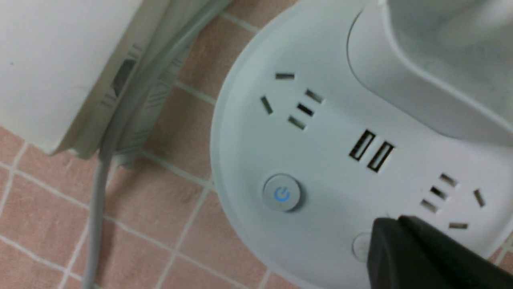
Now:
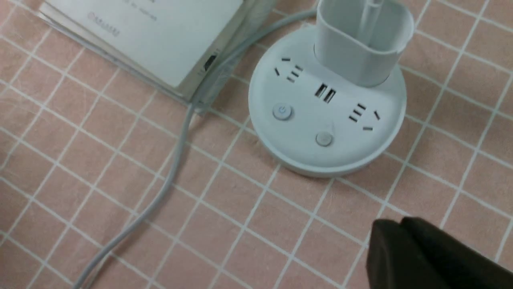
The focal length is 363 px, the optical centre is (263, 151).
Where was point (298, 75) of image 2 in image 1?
[312, 112]
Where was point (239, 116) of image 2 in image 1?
[199, 167]
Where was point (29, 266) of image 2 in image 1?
out of view
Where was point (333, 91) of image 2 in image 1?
[389, 146]
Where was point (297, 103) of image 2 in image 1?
[312, 173]
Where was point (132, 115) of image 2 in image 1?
[2, 169]
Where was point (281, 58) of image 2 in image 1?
[275, 74]
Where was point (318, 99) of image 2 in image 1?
[357, 164]
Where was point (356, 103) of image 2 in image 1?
[439, 174]
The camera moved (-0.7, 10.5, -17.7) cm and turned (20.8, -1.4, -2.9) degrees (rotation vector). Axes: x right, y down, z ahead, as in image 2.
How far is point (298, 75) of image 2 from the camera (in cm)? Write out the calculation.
In image 1: (312, 112)
Lens distortion: small
With the camera's turn undone = (312, 112) rotated by (-20.8, 1.4, 2.9) degrees = (321, 249)
Disparity in y = 249 - 75 = 174 px
Pixels from centre = 249 - 151 = 98 px
Depth = (focal length * move down - pixels from centre * move ahead) / disparity = (363 * 10.5 - 98 * (-17.7)) / 174 = (3811.5 - (-1734.6)) / 174 = 5546.1 / 174 = 31.9 cm
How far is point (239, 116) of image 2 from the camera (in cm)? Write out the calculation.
In image 1: (199, 167)
Lens distortion: small
With the camera's turn undone = (199, 167) rotated by (-20.8, 1.4, 2.9) degrees = (199, 304)
Disparity in y = 304 - 116 = 188 px
Pixels from centre = 304 - 151 = 153 px
Depth = (focal length * move down - pixels from centre * move ahead) / disparity = (363 * 10.5 - 153 * (-17.7)) / 188 = (3811.5 - (-2708.1)) / 188 = 6519.6 / 188 = 34.7 cm
